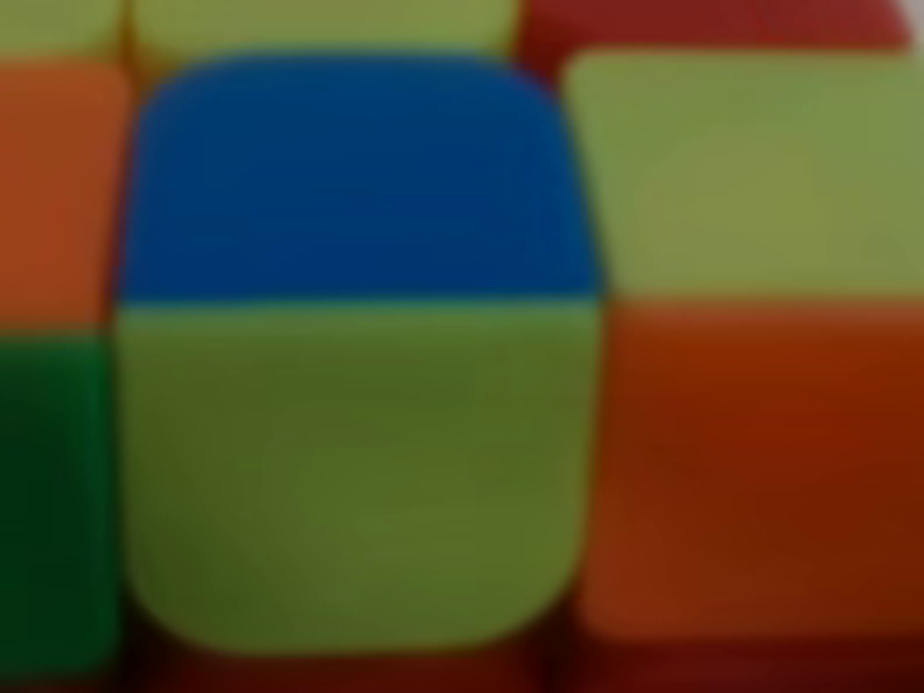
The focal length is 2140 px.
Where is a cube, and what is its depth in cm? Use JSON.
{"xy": [831, 281], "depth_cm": 8.5}
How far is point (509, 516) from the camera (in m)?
0.09
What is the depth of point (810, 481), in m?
0.09
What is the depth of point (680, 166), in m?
0.09
